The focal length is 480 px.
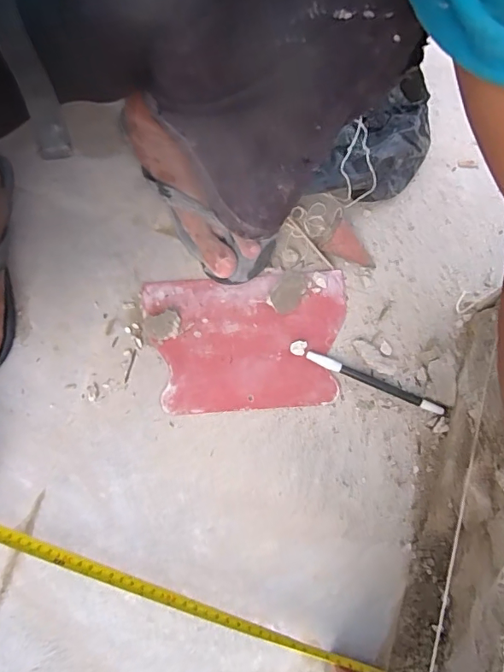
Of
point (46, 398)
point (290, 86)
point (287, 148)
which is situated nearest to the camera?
point (290, 86)

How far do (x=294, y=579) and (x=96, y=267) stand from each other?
0.379 m

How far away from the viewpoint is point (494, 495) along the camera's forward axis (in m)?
0.392

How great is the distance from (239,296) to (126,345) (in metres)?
0.131

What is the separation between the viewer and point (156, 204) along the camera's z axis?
1.772ft

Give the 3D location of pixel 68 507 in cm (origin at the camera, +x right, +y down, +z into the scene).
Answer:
(-17.7, 16.5, 46.1)

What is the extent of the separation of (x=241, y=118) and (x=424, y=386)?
31.5cm

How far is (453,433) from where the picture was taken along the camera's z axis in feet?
1.517

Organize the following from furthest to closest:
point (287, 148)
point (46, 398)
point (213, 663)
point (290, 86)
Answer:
point (46, 398)
point (213, 663)
point (287, 148)
point (290, 86)

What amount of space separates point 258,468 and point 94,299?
0.817 feet

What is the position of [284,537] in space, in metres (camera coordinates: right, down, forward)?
(0.031, 0.192, 0.457)

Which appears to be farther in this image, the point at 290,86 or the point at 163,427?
the point at 163,427

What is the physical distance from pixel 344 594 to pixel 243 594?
0.094 metres

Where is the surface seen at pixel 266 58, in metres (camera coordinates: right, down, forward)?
(0.008, -0.142, 0.244)

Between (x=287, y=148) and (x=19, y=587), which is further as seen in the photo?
(x=19, y=587)

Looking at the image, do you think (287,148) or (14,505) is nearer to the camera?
(287,148)

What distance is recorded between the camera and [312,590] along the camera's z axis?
0.445 metres

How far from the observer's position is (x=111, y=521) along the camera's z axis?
0.459 metres

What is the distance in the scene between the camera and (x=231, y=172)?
38.1 cm

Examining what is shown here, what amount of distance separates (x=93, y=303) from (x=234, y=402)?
7.35 inches

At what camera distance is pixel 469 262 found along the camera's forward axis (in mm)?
534

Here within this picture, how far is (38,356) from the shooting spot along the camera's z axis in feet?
1.639

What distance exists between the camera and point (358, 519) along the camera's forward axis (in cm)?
46.2
